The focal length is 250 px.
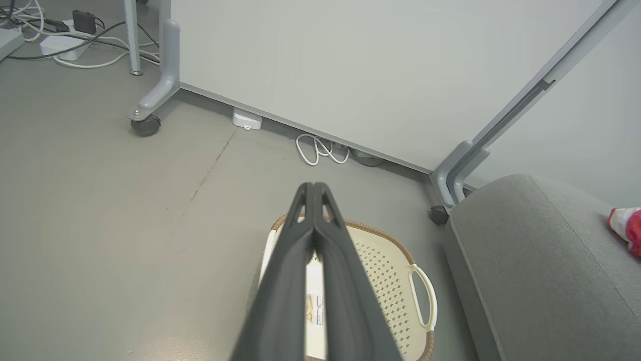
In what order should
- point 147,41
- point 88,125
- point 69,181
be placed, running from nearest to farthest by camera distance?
1. point 69,181
2. point 88,125
3. point 147,41

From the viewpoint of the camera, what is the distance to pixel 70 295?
0.37 m

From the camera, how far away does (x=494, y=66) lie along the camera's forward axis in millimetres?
660

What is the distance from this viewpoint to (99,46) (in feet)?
2.70

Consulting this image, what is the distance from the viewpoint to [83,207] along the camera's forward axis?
465 mm

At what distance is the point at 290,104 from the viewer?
0.76 metres

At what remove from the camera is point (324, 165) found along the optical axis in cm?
83.8

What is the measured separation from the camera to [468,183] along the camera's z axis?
97.3cm

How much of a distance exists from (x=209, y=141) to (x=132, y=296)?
431 millimetres

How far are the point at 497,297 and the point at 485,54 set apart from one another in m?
0.60

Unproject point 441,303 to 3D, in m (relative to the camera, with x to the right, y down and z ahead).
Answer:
(0.309, 0.335, 0.625)

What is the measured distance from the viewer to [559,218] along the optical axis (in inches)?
18.05

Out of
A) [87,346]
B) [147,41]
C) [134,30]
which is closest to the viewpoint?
[87,346]

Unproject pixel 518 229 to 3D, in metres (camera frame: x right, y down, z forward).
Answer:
(0.411, 0.117, 0.501)

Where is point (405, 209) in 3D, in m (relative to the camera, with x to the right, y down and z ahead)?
(0.284, 0.124, 0.836)

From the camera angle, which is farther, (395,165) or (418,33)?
(395,165)

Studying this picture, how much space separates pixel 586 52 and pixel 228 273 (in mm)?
1043

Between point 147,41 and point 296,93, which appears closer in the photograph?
point 296,93

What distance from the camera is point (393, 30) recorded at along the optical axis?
61.2 cm

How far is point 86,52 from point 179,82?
391 mm

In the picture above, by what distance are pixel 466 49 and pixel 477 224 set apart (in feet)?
1.49

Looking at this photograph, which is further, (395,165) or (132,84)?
(395,165)

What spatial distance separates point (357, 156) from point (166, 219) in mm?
657
